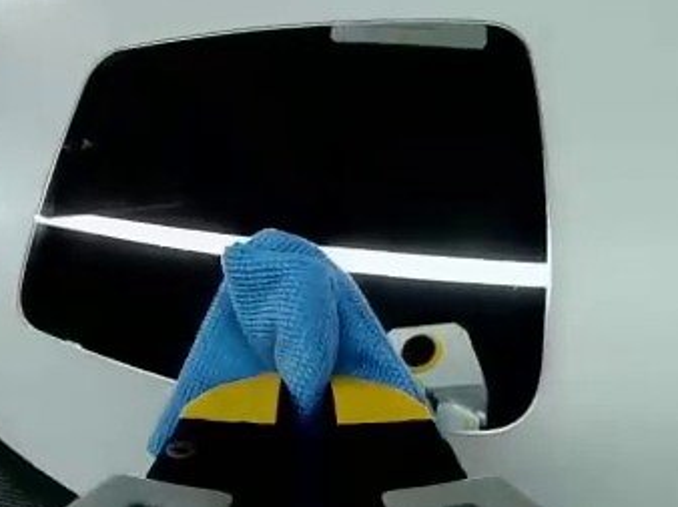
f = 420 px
Query: Along the viewing direction, how far away is point (374, 337) (mm)? A rough figure will do.
Result: 113 millimeters
Query: what depth is point (281, 333) at
(in mm) A rough figure will do.
Result: 103 millimeters
Query: From the camera, how far is point (73, 139) (mm)? A rough figure will do.
Result: 187 millimeters
Query: What's the distance to point (612, 137) from the camera position (mm)? A rough figure will do.
Result: 140 millimeters
Query: depth check: point (460, 229) beyond point (139, 205)?
Result: No
Query: Say the depth of point (229, 15). (in mm) A rough figure will do.
Result: 192 millimeters
Query: Estimate the true distance between point (374, 337) and point (73, 139). (in mm) A rough figure will do.
Result: 186 millimeters
Query: How far would I have to move to get from point (460, 229) to point (281, 333) in a straight line (mm)? A rough figure will do.
Result: 71 millimeters
